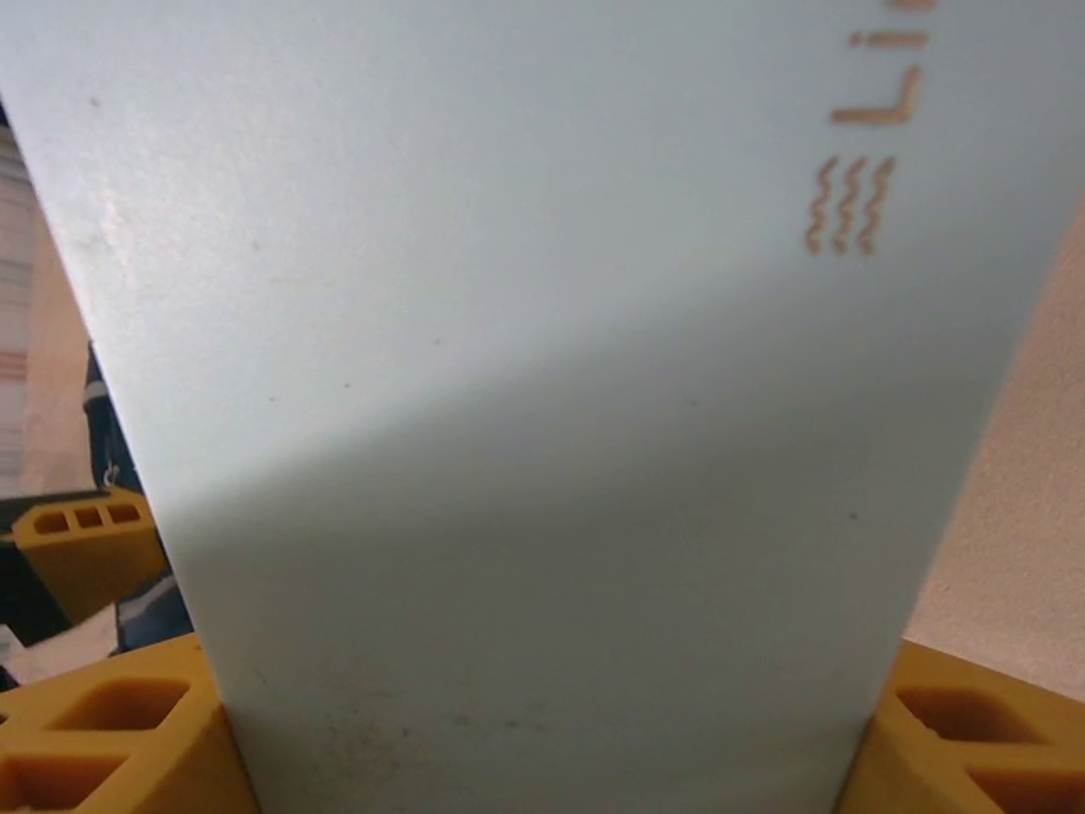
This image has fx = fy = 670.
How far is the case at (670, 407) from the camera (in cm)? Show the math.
Real size ~ 6.6 cm
Opposite edges: (117, 407), (990, 407)
Size in pixels = 990 - 117 = 873 px
Depth = focal length * real size / size in pixels = 670 * 6.6 / 873 = 5.1 cm
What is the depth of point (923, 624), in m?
0.19
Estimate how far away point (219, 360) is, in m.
0.05
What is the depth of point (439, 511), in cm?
5.4
